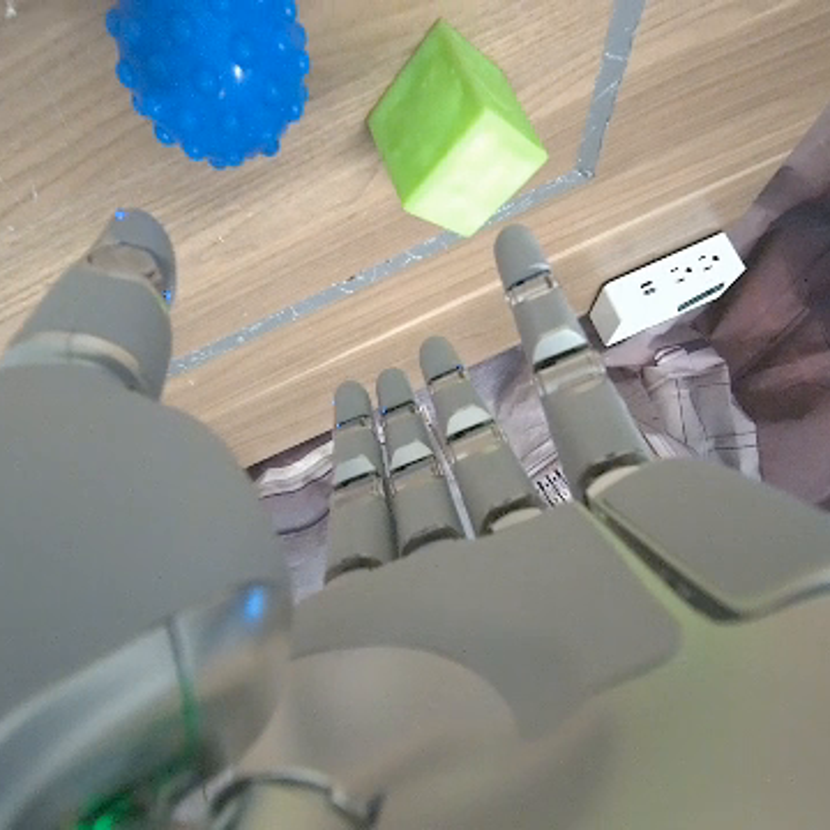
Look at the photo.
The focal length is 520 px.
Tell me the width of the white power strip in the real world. Roughly 6.7 cm
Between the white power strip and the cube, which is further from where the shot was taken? The white power strip
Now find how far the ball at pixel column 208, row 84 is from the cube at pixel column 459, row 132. Roughly 10.4 cm
